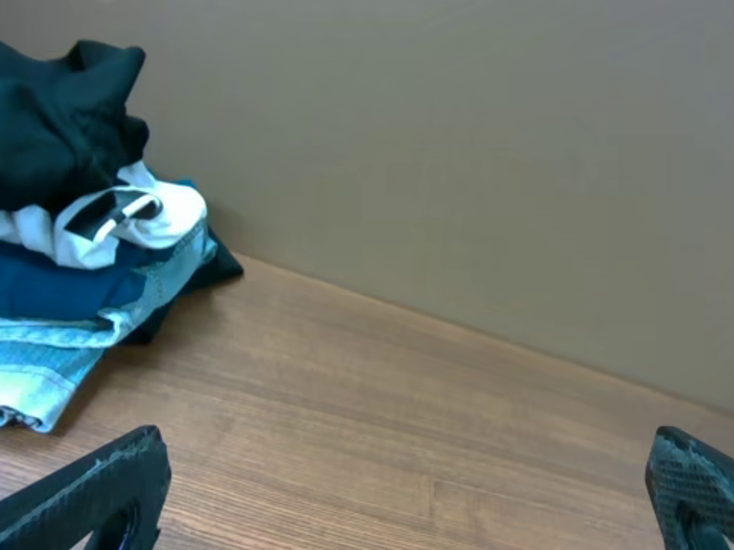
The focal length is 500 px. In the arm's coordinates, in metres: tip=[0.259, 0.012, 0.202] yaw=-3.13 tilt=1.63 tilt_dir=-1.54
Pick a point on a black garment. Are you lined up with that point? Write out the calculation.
Black garment: at (32, 136)
Going straight down, the gripper lands: below the picture
Offset right in the picture: about -0.227 m
Offset up in the picture: about 0.235 m
Picture right, in the arm's axes = (cos(yaw), sin(yaw)) = (cos(-3.13), sin(-3.13)) = (-1.000, -0.012)
Picture up, in the arm's axes = (-sin(yaw), cos(yaw)) = (0.012, -1.000)
Move = offset right * picture right + offset up * picture up = -0.227 * (-1.000, -0.012) + 0.235 * (0.012, -1.000) = (0.230, -0.232) m
New position = tip + move = (0.259, 0.012) + (0.230, -0.232) = (0.489, -0.220) m
Distance to move = sqrt(0.230^2 + (-0.232)^2) = 0.327 m
Lined up (within 0.02 m)? 0.327 >= 0.02, so no
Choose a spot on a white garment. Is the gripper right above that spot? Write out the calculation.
White garment: at (25, 228)
Going straight down, the gripper lands: below the picture
Offset right in the picture: about -0.230 m
Offset up in the picture: about 0.237 m
Picture right, in the arm's axes = (cos(yaw), sin(yaw)) = (cos(-3.13), sin(-3.13)) = (-1.000, -0.012)
Picture up, in the arm's axes = (-sin(yaw), cos(yaw)) = (0.012, -1.000)
Move = offset right * picture right + offset up * picture up = -0.230 * (-1.000, -0.012) + 0.237 * (0.012, -1.000) = (0.233, -0.234) m
New position = tip + move = (0.259, 0.012) + (0.233, -0.234) = (0.492, -0.222) m
Distance to move = sqrt(0.233^2 + (-0.234)^2) = 0.330 m
Lined up (within 0.02 m)? 0.330 >= 0.02, so no
